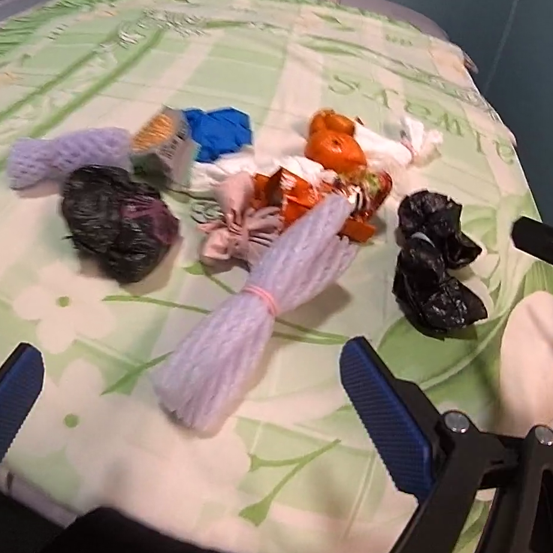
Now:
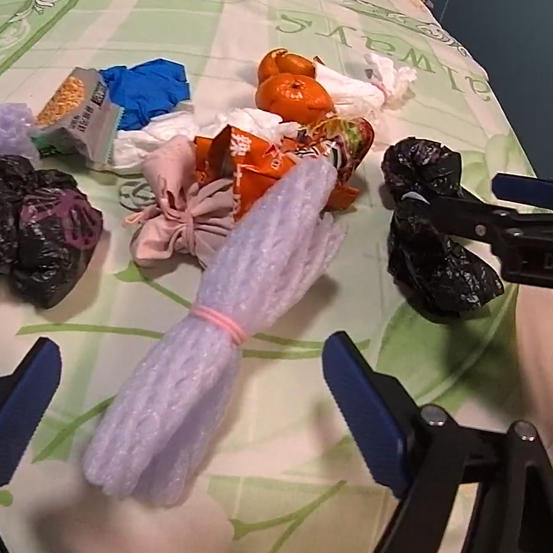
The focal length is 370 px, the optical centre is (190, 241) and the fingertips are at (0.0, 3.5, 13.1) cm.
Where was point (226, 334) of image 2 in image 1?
[265, 304]
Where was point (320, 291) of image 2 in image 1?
[337, 298]
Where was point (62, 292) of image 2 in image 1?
[145, 272]
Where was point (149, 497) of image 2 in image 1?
[192, 421]
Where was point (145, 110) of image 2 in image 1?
[216, 148]
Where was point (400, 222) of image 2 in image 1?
[404, 254]
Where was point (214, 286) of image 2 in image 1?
[260, 272]
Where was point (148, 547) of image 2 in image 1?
[179, 469]
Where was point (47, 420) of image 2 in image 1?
[120, 364]
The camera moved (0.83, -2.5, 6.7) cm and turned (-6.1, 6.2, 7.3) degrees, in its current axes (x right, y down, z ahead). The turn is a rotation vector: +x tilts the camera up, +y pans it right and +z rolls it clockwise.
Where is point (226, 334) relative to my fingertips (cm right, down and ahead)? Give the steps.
Same point in image 1: (265, 304)
Lens distortion: small
Corrected for the turn = (265, 304) rotated by (6.1, -6.2, -7.3) degrees = (228, 256)
Shift in y = 256 - 334 = -78 px
Pixels from centre = 256 - 241 = 15 px
Depth = (focal length * move down - pixels from centre * move ahead) / shift = (370 * (-2.5) - 15 * 6.7) / (-78) = (-925 - 100.5) / (-78) = -1025.5 / (-78) = 13.1 cm
Right of the camera = (x - centre x) * depth / focal length = (226 - 190) * 13.1 / 370 = 1.3 cm
Down from the camera = (y - centre y) * depth / focal length = (334 - 241) * 13.1 / 370 = 3.3 cm
From the fingertips = (right, down, depth) - fingertips = (1.3, 3.3, 13.1) - (0.0, 3.5, 13.1) = (1.3, -0.2, 0.0) cm
Would the fingertips close on that exact spot? yes
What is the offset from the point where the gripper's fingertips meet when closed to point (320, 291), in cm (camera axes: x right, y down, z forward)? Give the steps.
Same point in image 1: (337, 298)
Lens distortion: small
Corrected for the turn = (337, 298) rotated by (6.1, -6.2, -7.3) degrees = (295, 241)
Shift in y = 241 - 291 = -50 px
Pixels from centre = 241 - 241 = 0 px
Depth = (focal length * move down - pixels from centre * move ahead) / shift = (370 * (-2.5) - 0 * 6.7) / (-50) = (-925 - 0) / (-50) = -925 / (-50) = 18.5 cm
Right of the camera ≈ 6.9 cm
Down from the camera ≈ 2.6 cm
From the fingertips = (right, down, depth) - fingertips = (6.9, 2.6, 18.5) - (0.0, 3.5, 13.1) = (6.9, -0.9, 5.4) cm
Would the fingertips close on that exact spot? no
